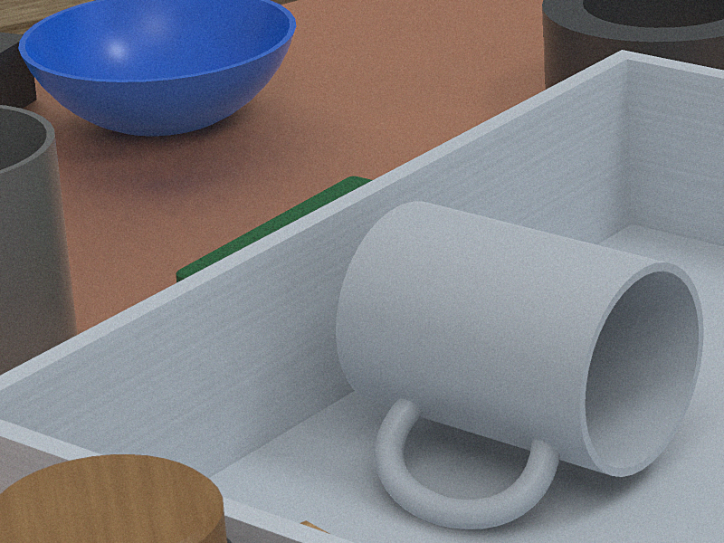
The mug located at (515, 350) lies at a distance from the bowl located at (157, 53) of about forty-eight centimetres.
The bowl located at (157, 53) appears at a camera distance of one hundred thirty-six centimetres.
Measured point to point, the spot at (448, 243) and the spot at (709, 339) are fifteen centimetres apart.
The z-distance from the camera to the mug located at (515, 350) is ninety-three centimetres.
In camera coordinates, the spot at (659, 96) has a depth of one hundred thirteen centimetres.
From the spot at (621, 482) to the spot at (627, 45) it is thirty-two centimetres.
